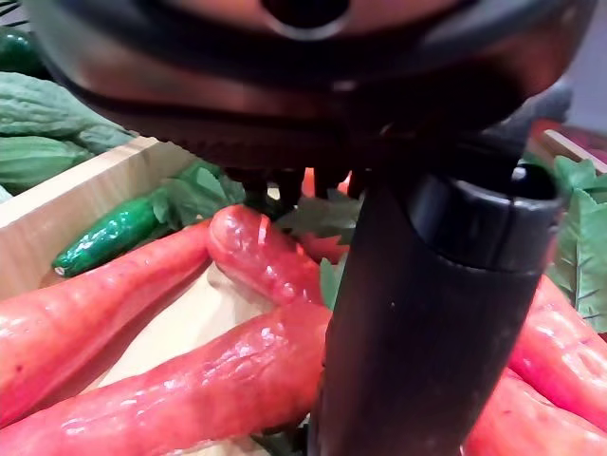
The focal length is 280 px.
Q1. What's the depth of pixel 52,242 in this frame?
A1. 5.4 inches

Q2. How far is pixel 489,22 from where the picture was taken?
A2. 1.5 inches

Q3. Looking at this photo, what's the depth of pixel 51,277?
A3. 5.4 inches

Q4. Determine whether pixel 32,97 is positioned farther from the camera than pixel 492,412. True or false?
A4. True

